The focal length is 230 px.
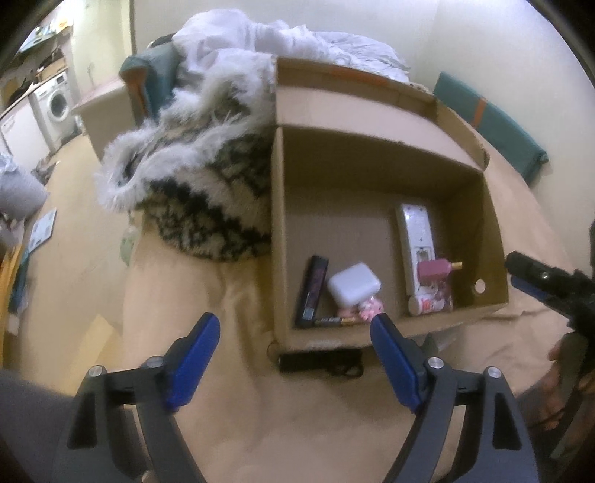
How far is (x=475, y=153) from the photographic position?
0.230 m

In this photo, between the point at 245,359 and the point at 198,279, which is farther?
the point at 198,279

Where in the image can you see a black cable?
(323, 363)

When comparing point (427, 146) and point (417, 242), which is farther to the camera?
point (417, 242)

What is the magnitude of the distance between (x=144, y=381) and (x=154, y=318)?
0.195 metres

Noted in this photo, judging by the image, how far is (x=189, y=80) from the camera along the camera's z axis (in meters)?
0.341

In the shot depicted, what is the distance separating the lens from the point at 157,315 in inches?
8.58

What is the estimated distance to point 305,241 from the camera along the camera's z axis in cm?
26.6

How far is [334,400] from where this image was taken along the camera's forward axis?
0.194m

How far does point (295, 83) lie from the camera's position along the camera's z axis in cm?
27.4

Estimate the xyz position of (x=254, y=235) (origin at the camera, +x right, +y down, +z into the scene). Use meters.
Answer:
(-0.045, -0.019, 0.255)

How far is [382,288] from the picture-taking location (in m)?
0.264

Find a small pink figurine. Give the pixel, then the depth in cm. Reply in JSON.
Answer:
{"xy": [366, 310], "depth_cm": 23.5}

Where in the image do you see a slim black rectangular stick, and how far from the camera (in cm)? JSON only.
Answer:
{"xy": [312, 288], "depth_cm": 24.3}

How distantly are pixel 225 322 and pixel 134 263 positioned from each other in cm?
15.5

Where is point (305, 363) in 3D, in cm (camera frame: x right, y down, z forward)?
(1.1, 11.1, 21.0)

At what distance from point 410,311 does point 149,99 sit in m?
0.567

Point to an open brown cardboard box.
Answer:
(400, 323)

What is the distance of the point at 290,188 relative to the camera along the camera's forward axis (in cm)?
27.8

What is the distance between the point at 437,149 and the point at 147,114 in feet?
1.613

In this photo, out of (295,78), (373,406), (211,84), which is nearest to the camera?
(373,406)

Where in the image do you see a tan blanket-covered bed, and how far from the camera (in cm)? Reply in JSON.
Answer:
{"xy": [223, 408], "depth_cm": 17.6}

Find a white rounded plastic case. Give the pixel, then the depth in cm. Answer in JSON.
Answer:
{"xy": [352, 284], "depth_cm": 23.5}
